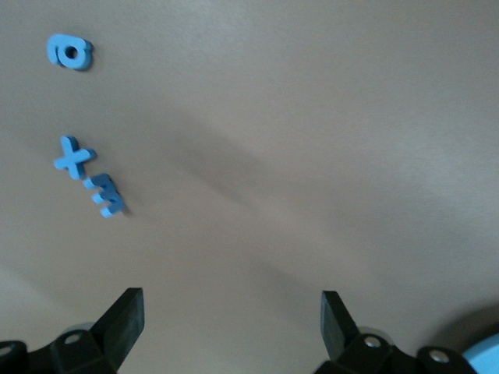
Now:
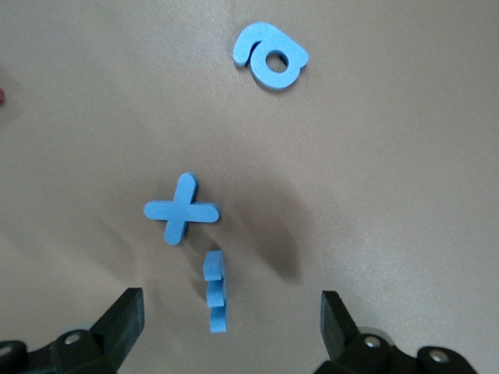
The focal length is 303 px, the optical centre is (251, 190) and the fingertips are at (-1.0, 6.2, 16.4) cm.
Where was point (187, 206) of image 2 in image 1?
[72, 154]
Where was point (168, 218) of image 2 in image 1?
[67, 165]
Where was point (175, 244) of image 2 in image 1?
[78, 178]
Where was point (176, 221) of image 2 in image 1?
[72, 165]
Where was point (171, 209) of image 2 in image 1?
[65, 159]
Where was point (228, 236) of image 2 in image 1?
[105, 163]
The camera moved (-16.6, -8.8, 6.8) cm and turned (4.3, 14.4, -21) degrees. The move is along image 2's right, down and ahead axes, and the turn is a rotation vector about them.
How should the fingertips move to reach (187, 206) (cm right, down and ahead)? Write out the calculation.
In image 1: (72, 154)
Lens distortion: small
Without the rotation = (72, 154) rotated by (-4.3, -14.4, 21) degrees = (-18, 83)
Parallax in x = -18 - 187 = -205 px
Pixels from centre = -18 - 251 = -269 px
Depth = (focal length × move right - pixels from centre × move ahead) / parallax = (303 × (-16.6) - (-269) × 6.8) / (-205) = (-5029.8 - (-1829.2)) / (-205) = -3200.6 / (-205) = 15.6 cm
Right of the camera = (x - centre x) × depth / focal length = (187 - 251) × 15.6 / 303 = -3.3 cm
Down from the camera = (y - centre y) × depth / focal length = (206 - 190) × 15.6 / 303 = 0.8 cm
Offset = (right, down, depth) - fingertips = (-3.3, 0.8, 15.6) - (-1.0, 6.2, 16.4) = (-2.3, -5.4, -0.8) cm
Between the fingers? no
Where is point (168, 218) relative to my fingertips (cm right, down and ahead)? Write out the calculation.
In image 1: (67, 165)
Lens distortion: small
Without the rotation = (67, 165) rotated by (-4.3, -14.4, 21) degrees = (-30, 92)
Parallax in x = -30 - 168 = -198 px
Pixels from centre = -30 - 251 = -281 px
Depth = (focal length × move right - pixels from centre × move ahead) / parallax = (303 × (-16.6) - (-281) × 6.8) / (-198) = (-5029.8 - (-1910.8)) / (-198) = -3119 / (-198) = 15.8 cm
Right of the camera = (x - centre x) × depth / focal length = (168 - 251) × 15.8 / 303 = -4.3 cm
Down from the camera = (y - centre y) × depth / focal length = (218 - 190) × 15.8 / 303 = 1.5 cm
Offset = (right, down, depth) - fingertips = (-4.3, 1.5, 15.8) - (-1.0, 6.2, 16.4) = (-3.3, -4.7, -0.6) cm
Between the fingers? no
